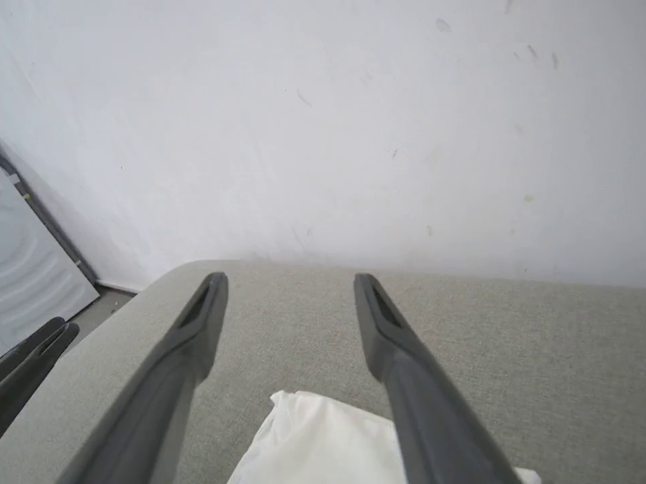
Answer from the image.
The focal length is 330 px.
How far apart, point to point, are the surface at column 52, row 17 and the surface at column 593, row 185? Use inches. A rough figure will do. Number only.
39

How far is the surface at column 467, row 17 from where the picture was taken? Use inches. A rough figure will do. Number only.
13

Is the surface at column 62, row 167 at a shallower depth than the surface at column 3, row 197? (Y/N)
Y

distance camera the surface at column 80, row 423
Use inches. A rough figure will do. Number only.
13

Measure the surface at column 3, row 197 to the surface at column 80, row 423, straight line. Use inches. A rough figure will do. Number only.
59

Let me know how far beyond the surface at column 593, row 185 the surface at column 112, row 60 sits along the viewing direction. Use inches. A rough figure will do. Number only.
10

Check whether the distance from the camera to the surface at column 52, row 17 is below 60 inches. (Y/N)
Y

